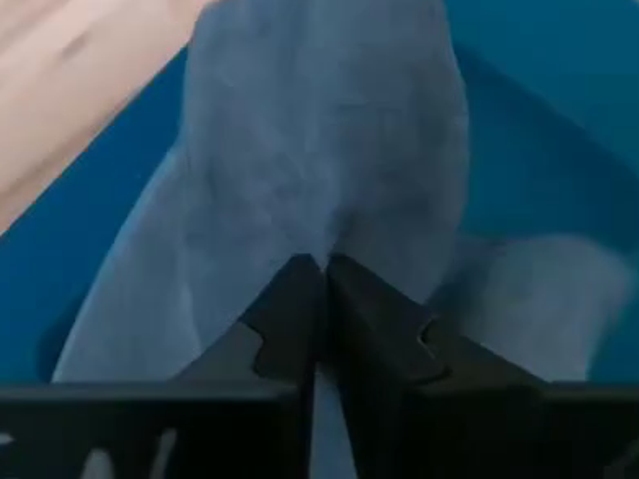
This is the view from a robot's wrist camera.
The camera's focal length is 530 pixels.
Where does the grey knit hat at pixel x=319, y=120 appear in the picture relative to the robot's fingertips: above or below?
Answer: Above.
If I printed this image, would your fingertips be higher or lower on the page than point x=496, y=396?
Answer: Higher.
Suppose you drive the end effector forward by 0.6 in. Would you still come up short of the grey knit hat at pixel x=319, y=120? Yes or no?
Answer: Yes.
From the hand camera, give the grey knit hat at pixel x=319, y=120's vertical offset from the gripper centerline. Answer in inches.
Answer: 1.1 in up.
